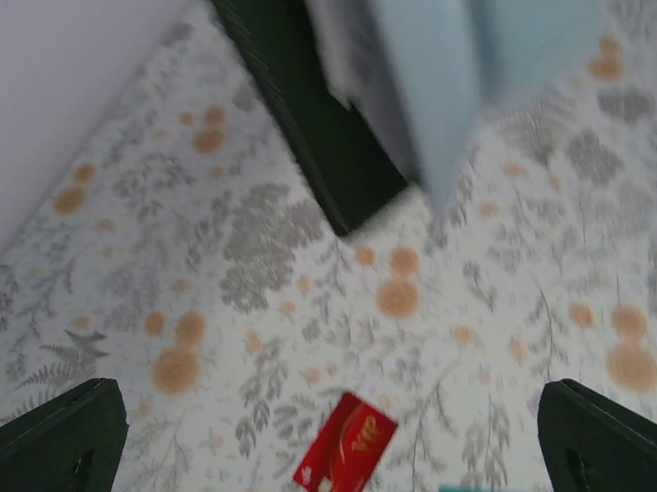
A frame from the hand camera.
Checking the point at 429,146 against the point at 593,113, the one with less depth is the point at 429,146.
Relative to the camera, the point at 449,296 sits at a depth of 42 cm.
The 3D distance between the point at 151,332 and the point at 194,120 comes to 28 cm.
Comparing the point at 194,120 and the point at 441,366, the smaller distance from the camera belongs to the point at 441,366.
Looking at the point at 151,332 and the point at 522,440, the camera sits closer to the point at 522,440.
